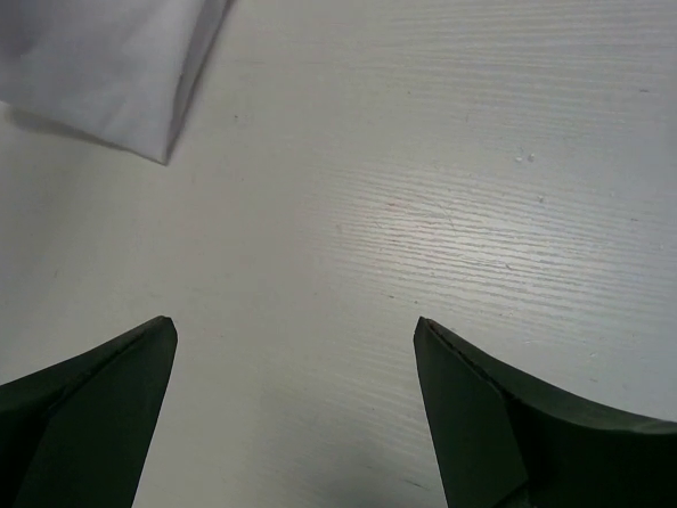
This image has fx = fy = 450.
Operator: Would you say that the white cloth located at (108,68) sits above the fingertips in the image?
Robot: yes
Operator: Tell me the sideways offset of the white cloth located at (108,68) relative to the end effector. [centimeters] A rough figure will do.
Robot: 14 centimeters to the left
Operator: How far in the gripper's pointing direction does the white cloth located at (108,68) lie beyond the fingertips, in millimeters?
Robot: about 241 millimeters
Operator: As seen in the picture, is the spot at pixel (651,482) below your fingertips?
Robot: yes
